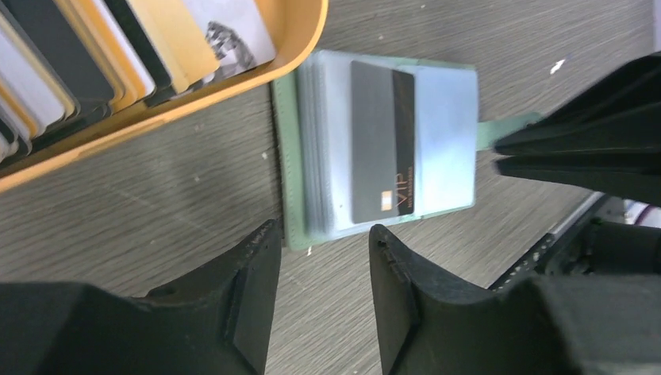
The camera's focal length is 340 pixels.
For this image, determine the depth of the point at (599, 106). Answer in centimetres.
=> It's about 16.5 centimetres away.
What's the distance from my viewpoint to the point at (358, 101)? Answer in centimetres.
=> Its depth is about 17.8 centimetres.
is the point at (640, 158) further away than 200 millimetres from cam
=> no
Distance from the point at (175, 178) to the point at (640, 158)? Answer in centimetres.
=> Estimated: 19.8 centimetres.
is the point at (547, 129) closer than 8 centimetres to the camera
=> no
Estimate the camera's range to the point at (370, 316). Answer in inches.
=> I'd say 8.6 inches.
